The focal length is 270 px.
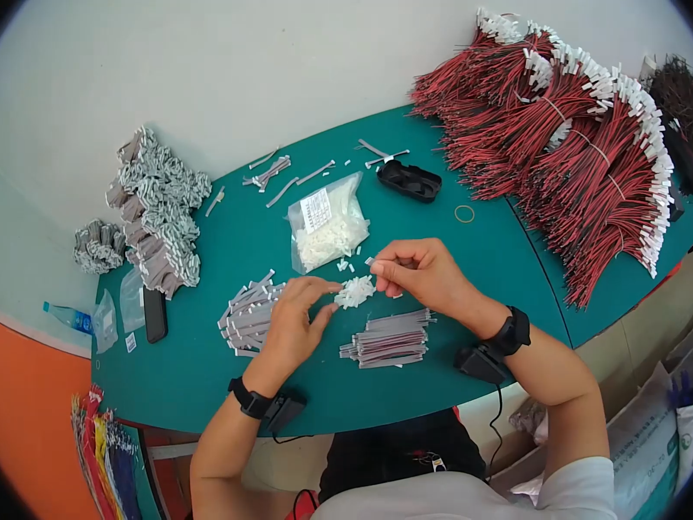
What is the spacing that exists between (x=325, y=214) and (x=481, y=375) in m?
0.307

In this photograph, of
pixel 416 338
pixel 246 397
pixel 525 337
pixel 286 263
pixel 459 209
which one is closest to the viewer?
pixel 525 337

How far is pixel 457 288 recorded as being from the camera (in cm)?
25.6

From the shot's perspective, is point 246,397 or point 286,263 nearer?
point 246,397

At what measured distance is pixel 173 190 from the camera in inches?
19.63

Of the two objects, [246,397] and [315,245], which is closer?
[246,397]

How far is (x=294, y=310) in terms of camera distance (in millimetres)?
306

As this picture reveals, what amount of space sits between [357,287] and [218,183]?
47.1 centimetres

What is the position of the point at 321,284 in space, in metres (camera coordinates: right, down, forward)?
(-0.033, 0.032, 0.343)

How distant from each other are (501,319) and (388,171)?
1.016ft

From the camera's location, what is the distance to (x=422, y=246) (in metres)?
0.273

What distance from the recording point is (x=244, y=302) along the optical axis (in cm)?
41.7

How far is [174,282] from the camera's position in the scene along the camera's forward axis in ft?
1.543

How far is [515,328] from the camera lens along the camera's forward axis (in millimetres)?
233

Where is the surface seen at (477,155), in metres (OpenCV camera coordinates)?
(0.226, -0.178, 0.392)

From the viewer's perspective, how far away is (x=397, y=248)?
0.286 metres

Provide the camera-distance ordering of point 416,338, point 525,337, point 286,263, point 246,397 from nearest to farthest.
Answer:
point 525,337
point 246,397
point 416,338
point 286,263

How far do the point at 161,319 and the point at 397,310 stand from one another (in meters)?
0.492

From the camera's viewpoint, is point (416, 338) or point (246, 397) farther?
point (416, 338)

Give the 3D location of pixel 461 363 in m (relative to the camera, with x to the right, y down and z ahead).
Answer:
(0.125, 0.114, 0.257)

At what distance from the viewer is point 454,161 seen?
16.64 inches

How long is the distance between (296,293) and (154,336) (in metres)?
0.410

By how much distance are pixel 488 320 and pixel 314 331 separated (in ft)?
0.673
